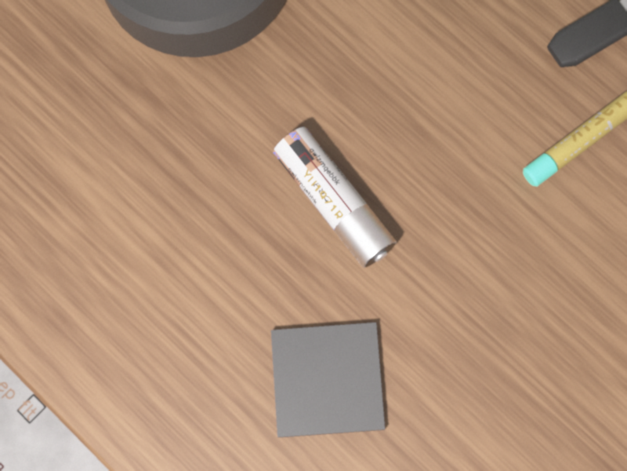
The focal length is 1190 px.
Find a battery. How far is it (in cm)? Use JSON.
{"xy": [334, 197], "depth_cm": 50.7}
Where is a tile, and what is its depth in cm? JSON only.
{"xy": [327, 380], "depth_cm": 50.3}
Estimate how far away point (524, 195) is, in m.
0.523
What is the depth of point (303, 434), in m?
0.499
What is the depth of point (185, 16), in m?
0.510
